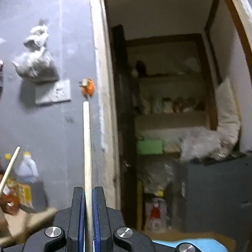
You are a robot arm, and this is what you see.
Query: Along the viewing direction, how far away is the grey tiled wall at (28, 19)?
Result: Around 873 millimetres
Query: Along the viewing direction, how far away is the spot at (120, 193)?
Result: Around 824 millimetres
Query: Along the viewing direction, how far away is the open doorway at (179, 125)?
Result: Around 2008 millimetres
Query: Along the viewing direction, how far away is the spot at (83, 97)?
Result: Around 796 millimetres
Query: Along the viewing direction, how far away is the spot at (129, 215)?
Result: Around 1458 millimetres
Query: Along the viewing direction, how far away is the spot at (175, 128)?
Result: Around 2015 millimetres
